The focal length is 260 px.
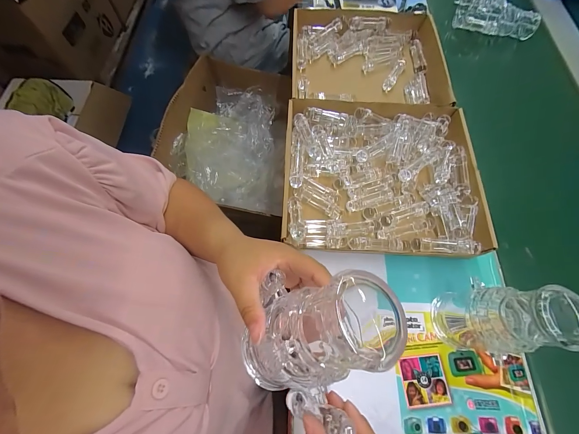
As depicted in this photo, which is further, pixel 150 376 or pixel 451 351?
pixel 451 351

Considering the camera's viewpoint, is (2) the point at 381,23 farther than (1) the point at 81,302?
Yes

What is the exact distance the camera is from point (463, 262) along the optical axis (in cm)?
42.7

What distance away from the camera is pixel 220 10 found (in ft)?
2.169

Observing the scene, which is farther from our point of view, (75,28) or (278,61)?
(75,28)

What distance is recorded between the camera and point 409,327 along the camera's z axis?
394 mm

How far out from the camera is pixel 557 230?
70.9 centimetres

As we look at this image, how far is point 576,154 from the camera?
64.2 cm

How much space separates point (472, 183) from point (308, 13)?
49.3cm

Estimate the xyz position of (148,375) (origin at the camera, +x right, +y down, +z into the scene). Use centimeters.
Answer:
(-12.2, 13.7, 22.9)

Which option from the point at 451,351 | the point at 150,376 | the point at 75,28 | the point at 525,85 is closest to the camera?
the point at 150,376

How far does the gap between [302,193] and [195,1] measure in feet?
1.993

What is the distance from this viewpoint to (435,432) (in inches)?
13.58

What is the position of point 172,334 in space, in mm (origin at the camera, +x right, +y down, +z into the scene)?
(-111, 113, 253)

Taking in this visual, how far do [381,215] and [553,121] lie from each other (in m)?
0.611

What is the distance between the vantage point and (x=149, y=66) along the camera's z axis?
5.454ft

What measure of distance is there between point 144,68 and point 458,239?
6.495ft

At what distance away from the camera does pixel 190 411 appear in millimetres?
249

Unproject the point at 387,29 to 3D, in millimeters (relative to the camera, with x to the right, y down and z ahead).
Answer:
(223, -428, 603)

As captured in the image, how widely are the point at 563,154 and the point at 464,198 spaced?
1.622 ft

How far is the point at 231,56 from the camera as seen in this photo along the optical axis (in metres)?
0.769

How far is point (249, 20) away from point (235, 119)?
0.259 meters

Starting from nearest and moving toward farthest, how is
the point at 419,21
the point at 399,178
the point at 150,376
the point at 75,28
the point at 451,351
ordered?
the point at 150,376, the point at 451,351, the point at 399,178, the point at 419,21, the point at 75,28
